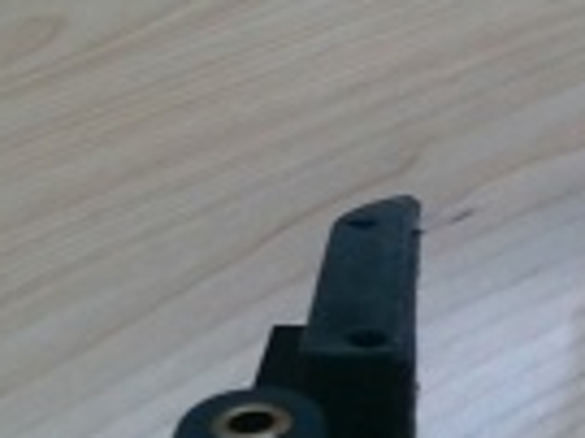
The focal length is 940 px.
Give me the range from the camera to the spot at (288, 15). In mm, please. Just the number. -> 266
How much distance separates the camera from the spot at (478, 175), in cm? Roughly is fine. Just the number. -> 22
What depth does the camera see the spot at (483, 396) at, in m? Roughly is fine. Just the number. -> 0.18
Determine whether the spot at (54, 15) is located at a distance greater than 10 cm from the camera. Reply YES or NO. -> YES
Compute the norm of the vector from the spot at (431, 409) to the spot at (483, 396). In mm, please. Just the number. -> 11
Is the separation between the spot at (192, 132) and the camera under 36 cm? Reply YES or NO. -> YES
